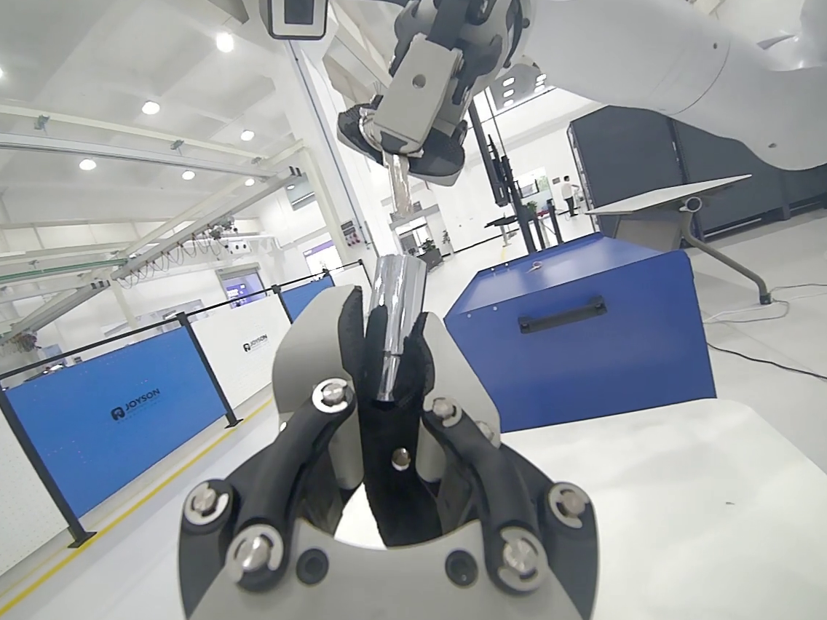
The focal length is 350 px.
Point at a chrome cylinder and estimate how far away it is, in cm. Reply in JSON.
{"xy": [394, 325], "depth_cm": 11.9}
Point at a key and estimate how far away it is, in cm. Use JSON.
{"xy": [401, 187], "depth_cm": 14.5}
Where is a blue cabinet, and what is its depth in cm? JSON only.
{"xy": [586, 340], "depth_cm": 58.0}
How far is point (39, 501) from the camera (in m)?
2.064
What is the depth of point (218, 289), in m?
6.536
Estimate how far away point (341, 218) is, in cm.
646.7
